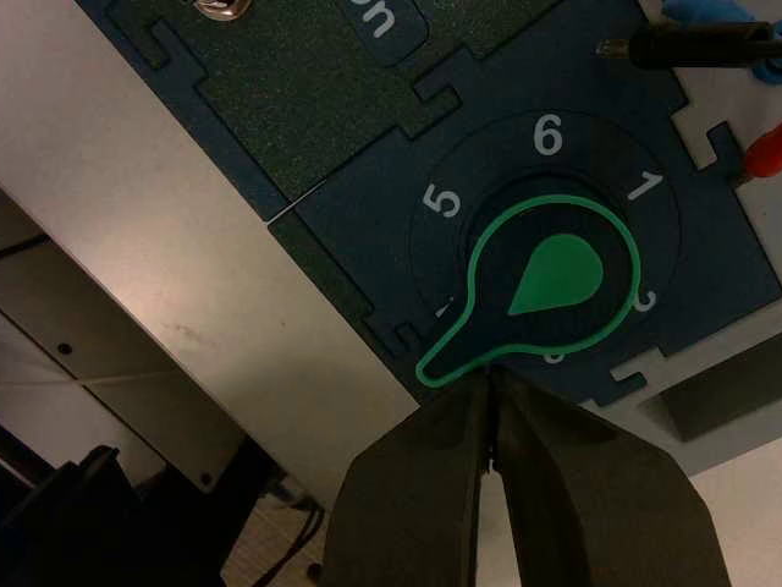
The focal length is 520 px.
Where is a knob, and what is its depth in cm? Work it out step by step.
Location: (546, 287)
Edges: (467, 269), (612, 330)
Size in pixels = √((612 − 467)² + (330 − 269)²) = 157 px
Actual size ≈ 3.9 cm
Depth = focal length × actual size ÷ size in pixels = 520 × 3.9 ÷ 157 = 12.9 cm
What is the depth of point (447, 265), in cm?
14.6
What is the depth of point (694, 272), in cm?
14.3
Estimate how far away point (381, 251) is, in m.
0.15
